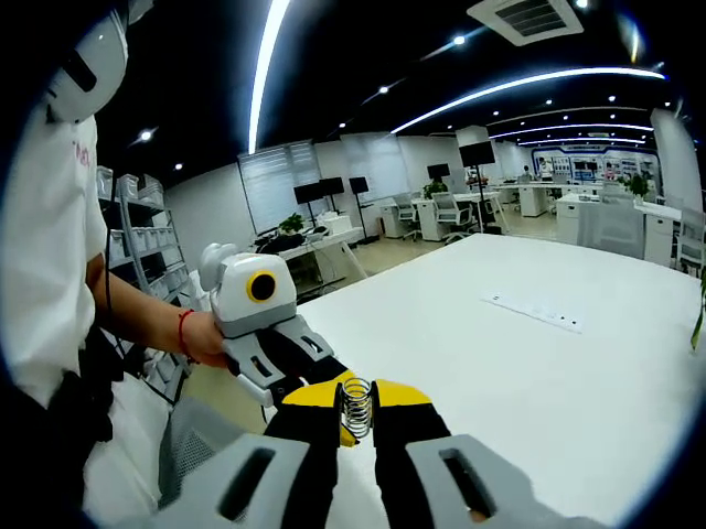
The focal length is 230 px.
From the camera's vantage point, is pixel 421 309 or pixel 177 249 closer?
pixel 421 309

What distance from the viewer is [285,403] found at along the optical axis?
0.077 m

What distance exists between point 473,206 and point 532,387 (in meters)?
3.837

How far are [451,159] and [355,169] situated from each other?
3.149 metres

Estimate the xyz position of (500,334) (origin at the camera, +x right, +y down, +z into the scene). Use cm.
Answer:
(30.1, 13.0, 41.3)

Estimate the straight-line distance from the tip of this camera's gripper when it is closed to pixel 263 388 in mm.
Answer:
77

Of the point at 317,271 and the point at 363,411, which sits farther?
the point at 317,271

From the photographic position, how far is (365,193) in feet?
16.595

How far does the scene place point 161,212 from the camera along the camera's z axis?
7.428 feet

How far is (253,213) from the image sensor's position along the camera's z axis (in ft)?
13.743

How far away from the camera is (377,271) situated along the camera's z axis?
10.617ft

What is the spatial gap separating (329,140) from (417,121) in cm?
208.5

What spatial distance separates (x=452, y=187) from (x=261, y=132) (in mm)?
4758

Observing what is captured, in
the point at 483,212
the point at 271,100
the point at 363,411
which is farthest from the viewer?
the point at 483,212

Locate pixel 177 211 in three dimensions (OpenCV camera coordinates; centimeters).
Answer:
(-361.2, -124.5, 349.8)

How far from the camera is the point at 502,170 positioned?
5.428 meters

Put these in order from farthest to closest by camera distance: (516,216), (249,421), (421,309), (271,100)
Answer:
(516,216) → (271,100) → (249,421) → (421,309)

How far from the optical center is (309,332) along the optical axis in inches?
8.32

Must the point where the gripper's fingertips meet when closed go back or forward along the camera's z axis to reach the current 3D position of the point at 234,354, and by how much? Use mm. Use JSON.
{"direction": "forward", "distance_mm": 38}

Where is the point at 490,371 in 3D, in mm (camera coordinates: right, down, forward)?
(232, 173, 332)

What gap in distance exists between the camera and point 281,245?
2266mm

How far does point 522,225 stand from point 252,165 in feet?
18.106

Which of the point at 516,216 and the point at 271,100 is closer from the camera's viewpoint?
the point at 271,100

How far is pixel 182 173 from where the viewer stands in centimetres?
339.9

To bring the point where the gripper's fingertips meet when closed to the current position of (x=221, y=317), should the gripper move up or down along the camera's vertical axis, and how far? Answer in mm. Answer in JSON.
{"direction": "up", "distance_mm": 25}

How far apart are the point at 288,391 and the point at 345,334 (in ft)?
1.447

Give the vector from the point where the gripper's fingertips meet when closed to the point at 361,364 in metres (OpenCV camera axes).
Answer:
(0.004, 0.127, 0.331)
